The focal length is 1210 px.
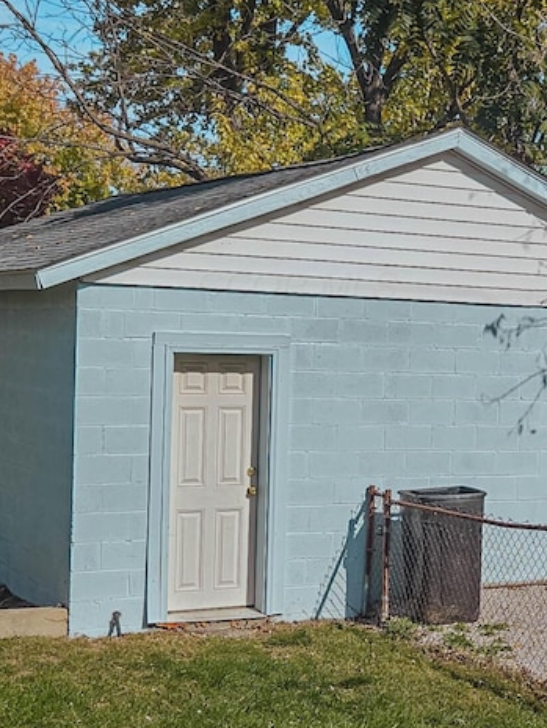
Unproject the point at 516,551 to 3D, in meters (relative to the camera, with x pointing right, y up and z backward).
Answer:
(2.30, -1.78, -11.56)

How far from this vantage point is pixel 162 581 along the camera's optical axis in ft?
32.1

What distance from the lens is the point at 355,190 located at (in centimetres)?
1051

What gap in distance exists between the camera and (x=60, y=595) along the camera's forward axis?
9592 millimetres

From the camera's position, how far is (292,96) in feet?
75.6

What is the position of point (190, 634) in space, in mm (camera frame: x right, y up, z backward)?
(-649, -2119, -9664)

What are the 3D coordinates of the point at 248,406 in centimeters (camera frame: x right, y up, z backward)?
(-21, -36, -1039)

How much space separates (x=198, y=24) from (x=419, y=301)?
1428 centimetres

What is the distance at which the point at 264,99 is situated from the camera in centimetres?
2276

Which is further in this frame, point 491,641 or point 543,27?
point 543,27

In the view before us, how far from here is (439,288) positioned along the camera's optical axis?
11030 millimetres

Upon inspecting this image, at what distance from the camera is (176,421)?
1004cm

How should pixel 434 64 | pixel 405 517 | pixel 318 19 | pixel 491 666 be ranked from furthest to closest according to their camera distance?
pixel 318 19, pixel 434 64, pixel 405 517, pixel 491 666

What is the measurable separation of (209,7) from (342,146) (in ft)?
20.8

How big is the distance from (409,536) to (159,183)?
557 inches

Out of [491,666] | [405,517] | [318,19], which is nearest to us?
[491,666]

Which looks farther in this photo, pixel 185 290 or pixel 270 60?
pixel 270 60

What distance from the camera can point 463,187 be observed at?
10965 millimetres

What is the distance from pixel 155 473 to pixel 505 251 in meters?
3.98

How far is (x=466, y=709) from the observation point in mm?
7821

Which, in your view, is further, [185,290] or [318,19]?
[318,19]

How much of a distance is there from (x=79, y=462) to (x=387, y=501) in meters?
2.63

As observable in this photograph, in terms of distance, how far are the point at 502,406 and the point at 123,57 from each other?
11817mm
